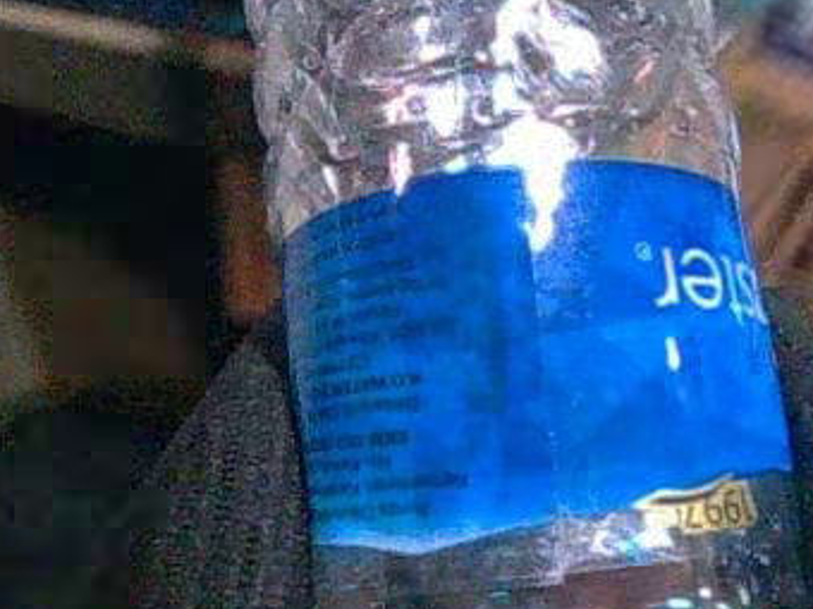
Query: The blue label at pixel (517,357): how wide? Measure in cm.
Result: Roughly 2.5 centimeters
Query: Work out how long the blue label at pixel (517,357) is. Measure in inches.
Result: Roughly 1.5 inches
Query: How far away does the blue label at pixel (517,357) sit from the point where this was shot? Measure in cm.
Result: Roughly 6.8 centimeters
